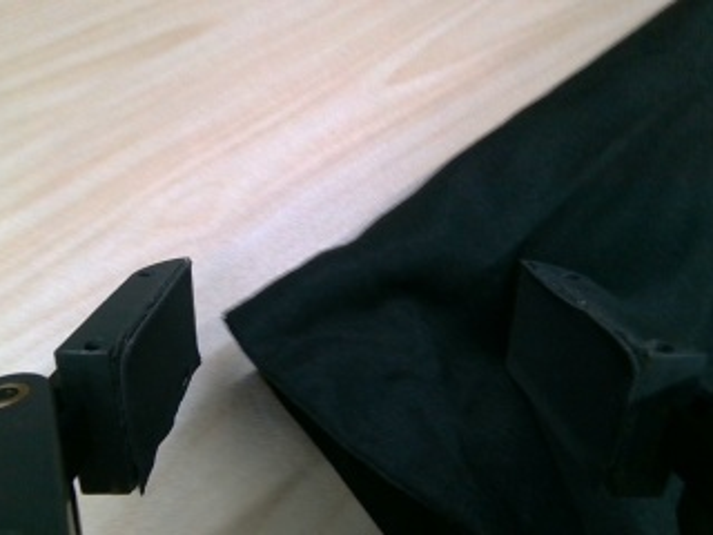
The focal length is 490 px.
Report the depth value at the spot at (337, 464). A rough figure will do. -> Depth: 9 centimetres.
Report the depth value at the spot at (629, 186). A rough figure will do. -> Depth: 13 centimetres.
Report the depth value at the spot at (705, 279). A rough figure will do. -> Depth: 11 centimetres.
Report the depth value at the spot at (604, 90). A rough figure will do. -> Depth: 15 centimetres.
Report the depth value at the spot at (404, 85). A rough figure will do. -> Depth: 16 centimetres.
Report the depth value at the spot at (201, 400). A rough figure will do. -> Depth: 11 centimetres.
